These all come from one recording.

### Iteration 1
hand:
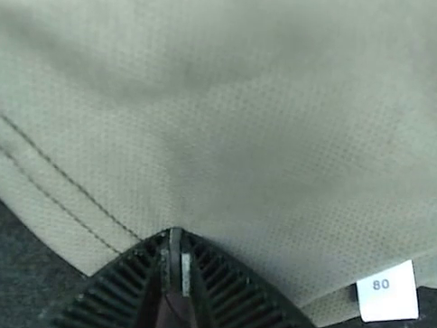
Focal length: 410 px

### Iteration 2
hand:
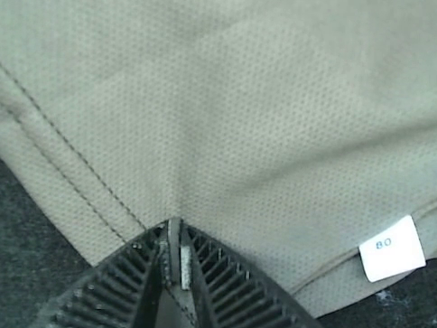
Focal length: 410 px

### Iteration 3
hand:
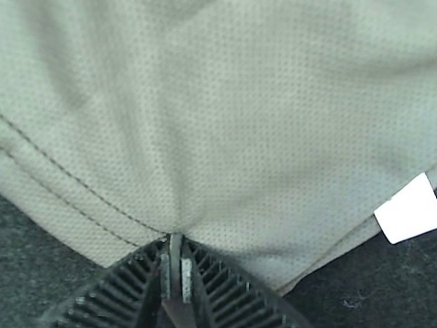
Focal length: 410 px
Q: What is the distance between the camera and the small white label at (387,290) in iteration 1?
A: ~157 mm
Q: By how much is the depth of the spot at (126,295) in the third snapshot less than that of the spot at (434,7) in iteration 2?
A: 45 mm
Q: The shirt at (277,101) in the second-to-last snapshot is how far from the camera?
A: ~139 mm
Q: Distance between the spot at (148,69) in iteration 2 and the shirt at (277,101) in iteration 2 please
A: ~45 mm
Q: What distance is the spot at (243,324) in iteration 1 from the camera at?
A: ~101 mm
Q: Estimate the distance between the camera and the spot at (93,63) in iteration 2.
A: ~139 mm
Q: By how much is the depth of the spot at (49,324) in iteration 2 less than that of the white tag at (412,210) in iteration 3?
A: 29 mm
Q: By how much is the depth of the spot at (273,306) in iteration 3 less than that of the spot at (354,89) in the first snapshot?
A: 47 mm
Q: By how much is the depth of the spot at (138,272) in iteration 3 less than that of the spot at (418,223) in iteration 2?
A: 51 mm
